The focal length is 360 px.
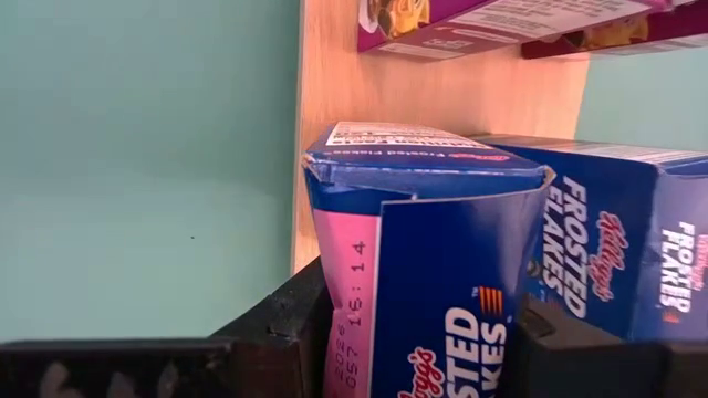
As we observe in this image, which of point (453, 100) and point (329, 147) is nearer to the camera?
point (329, 147)

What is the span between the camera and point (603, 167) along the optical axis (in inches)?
4.92

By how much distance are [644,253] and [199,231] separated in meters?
0.222

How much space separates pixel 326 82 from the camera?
0.185 metres

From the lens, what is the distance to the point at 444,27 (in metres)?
0.124

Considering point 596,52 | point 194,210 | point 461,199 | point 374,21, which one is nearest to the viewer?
point 461,199

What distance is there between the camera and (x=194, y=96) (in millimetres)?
204

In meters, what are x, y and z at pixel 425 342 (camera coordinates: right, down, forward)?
(0.012, 0.025, 0.064)

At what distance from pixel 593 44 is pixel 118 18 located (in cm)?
24.5

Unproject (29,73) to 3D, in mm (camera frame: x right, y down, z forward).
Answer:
(-163, -64, 176)

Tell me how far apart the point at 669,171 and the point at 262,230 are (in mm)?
209

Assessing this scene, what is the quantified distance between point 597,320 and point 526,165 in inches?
4.14

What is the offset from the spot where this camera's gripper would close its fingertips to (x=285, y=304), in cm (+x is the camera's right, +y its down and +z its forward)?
(-2.4, 0.1, -4.0)

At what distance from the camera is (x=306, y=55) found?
0.178 meters

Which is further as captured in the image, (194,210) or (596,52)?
(194,210)

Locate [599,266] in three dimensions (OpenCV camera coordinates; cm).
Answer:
(8.9, 2.4, 13.1)

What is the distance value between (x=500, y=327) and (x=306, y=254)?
6.03 inches

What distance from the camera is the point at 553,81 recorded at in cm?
24.7

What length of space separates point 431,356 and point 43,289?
238mm

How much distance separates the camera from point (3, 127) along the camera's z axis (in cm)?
17.8

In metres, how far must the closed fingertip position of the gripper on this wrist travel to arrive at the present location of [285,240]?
0.151

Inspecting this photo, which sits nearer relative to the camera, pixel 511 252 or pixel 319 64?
pixel 511 252

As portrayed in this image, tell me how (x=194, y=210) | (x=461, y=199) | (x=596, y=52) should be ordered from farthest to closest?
(x=194, y=210) > (x=596, y=52) > (x=461, y=199)

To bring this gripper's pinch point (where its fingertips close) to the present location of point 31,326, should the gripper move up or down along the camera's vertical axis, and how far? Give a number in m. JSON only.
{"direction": "down", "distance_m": 0.053}

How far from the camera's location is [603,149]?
0.143 metres

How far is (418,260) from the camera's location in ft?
0.201

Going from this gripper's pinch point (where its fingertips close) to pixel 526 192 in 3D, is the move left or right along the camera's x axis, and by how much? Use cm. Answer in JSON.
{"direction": "right", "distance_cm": 1.8}
